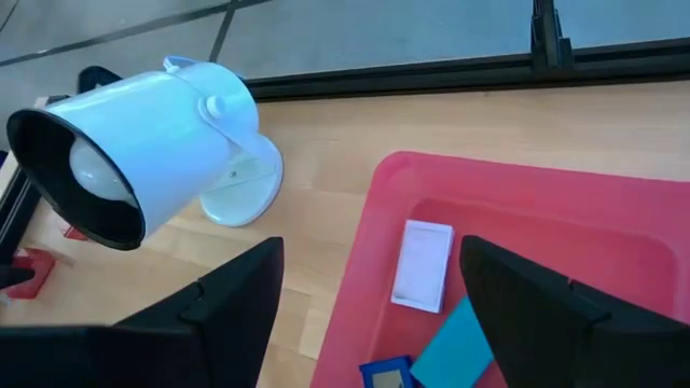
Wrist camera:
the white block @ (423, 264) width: 3.4 cm
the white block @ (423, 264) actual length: 6.2 cm
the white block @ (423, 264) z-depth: 25.1 cm
